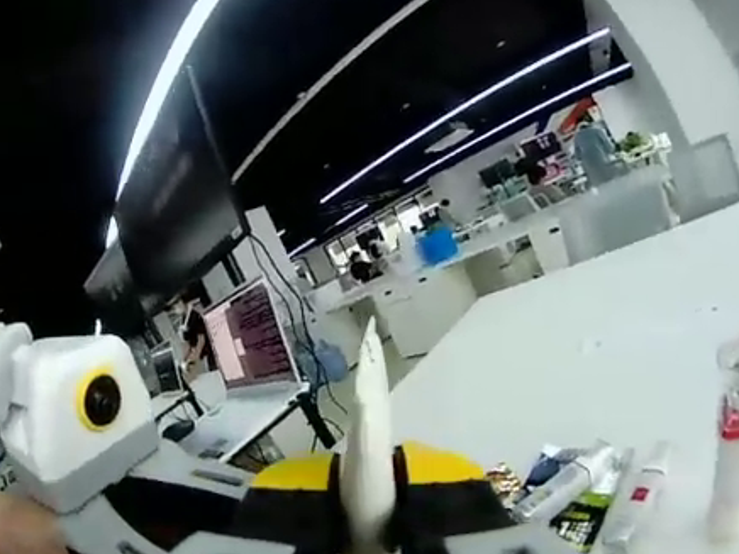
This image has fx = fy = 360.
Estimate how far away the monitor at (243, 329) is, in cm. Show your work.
True size ≈ 20.9 cm
Opposite edges: (231, 295), (263, 383)
Size in pixels = √((263 - 231)² + (383 - 295)²) = 94 px
Depth = focal length · true size / size in pixels = 360 · 20.9 / 94 = 80.0 cm
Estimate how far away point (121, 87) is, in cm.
154.8
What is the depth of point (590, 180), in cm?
320.7
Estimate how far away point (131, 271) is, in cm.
85.3
